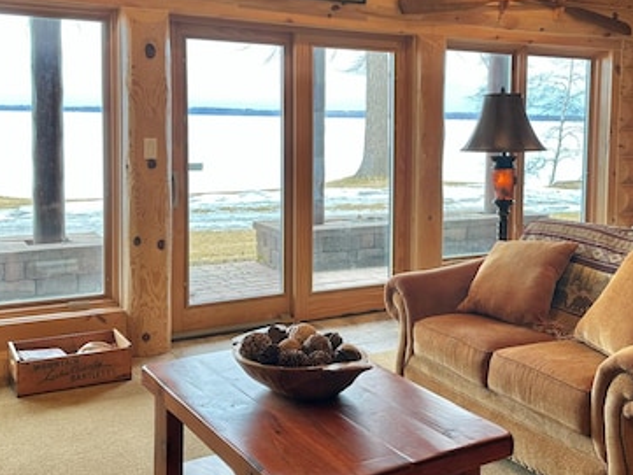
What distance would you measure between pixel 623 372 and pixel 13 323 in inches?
125

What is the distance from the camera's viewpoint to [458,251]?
5815mm

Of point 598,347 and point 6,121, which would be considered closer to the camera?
point 598,347

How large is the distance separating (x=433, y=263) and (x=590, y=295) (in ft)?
7.31

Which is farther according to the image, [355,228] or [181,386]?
[355,228]

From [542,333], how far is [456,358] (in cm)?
40

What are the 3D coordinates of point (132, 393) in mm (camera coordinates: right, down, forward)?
(-893, 757, 3992)

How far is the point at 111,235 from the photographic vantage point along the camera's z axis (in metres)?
4.65

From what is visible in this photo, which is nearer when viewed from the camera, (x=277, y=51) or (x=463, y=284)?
(x=463, y=284)

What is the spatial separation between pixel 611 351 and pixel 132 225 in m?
2.77

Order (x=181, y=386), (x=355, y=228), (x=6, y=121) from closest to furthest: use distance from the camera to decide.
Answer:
1. (x=181, y=386)
2. (x=6, y=121)
3. (x=355, y=228)

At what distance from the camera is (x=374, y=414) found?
2.41 meters

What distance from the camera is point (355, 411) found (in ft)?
7.99

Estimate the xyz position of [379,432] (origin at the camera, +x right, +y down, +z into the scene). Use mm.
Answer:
(186, 558, 2275)

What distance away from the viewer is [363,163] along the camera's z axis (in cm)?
531

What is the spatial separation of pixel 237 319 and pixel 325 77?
1675 mm

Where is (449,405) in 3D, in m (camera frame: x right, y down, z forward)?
(0.43, 0.54, 2.49)

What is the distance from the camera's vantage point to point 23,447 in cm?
341

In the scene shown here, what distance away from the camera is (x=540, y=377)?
277cm

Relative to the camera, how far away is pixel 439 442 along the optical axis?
2.20 m

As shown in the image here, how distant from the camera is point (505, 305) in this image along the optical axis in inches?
135

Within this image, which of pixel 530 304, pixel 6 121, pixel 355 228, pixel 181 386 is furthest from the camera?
pixel 355 228

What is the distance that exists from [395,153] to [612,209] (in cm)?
216
